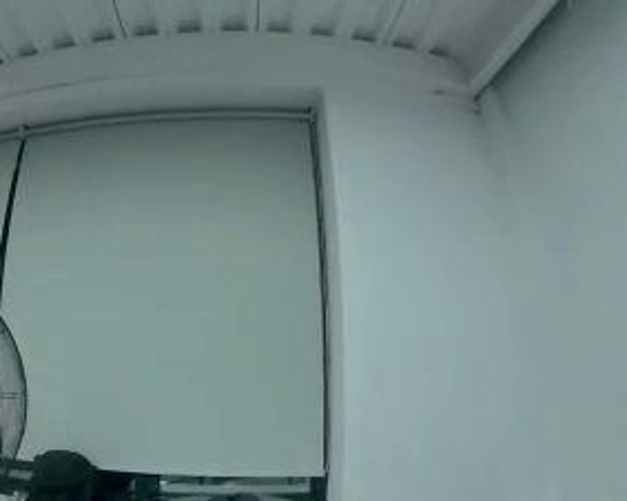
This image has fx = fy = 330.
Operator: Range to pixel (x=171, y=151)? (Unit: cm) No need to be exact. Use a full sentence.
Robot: The estimated depth of pixel (x=171, y=151) from the camera is 170 centimeters.
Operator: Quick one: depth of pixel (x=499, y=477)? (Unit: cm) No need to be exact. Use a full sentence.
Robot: In this image, the depth of pixel (x=499, y=477) is roughly 132 centimeters.
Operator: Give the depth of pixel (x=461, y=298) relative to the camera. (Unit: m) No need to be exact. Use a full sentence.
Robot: The range from the camera to pixel (x=461, y=298) is 1.55 meters.
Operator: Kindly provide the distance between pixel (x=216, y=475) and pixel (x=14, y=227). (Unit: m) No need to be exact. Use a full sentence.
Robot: Pixel (x=216, y=475) and pixel (x=14, y=227) are 1.69 meters apart.
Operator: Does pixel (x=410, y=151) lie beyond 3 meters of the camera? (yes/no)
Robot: no
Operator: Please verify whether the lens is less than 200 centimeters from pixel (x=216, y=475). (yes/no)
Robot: yes
